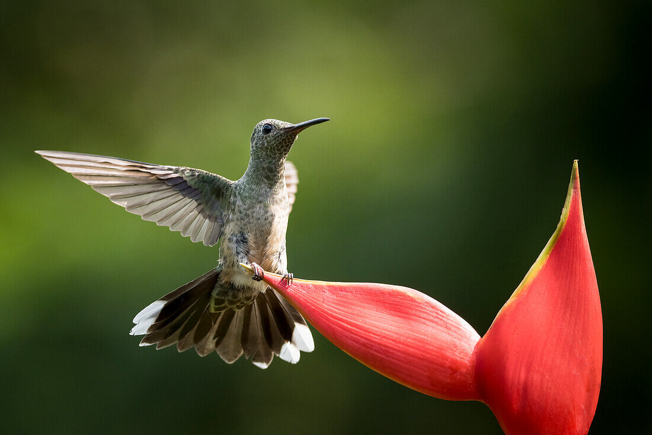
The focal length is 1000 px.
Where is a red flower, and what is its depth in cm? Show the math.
Position in the image: (489, 365)
Edge pixels: (265, 279), (601, 344)
Span in pixels = √((601 - 265)² + (344 - 279)²) = 342 px
Physical span ≈ 13.8 cm
Distance = focal length · physical span / span in pixels = 1000 · 13.8 / 342 = 40.4 cm
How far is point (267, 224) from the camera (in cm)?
59.2
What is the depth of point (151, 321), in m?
0.587
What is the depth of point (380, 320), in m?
0.421
